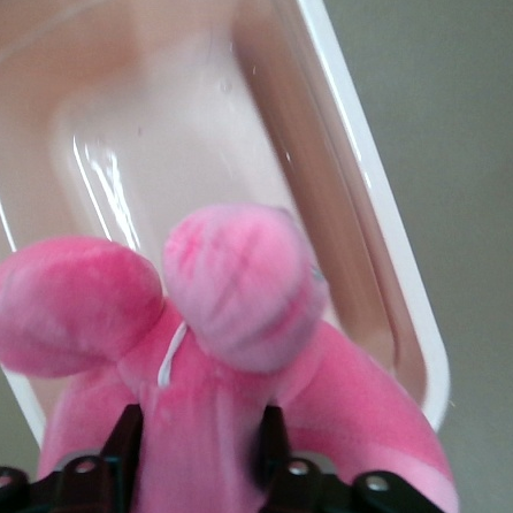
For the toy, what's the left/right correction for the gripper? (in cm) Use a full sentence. The horizontal offset in the image from the tool tip to the toy is 1.2 centimetres right.
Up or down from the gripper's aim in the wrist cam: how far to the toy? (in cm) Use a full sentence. Looking through the wrist camera, the vertical separation between the gripper's forward line and the toy is 3.8 centimetres up.
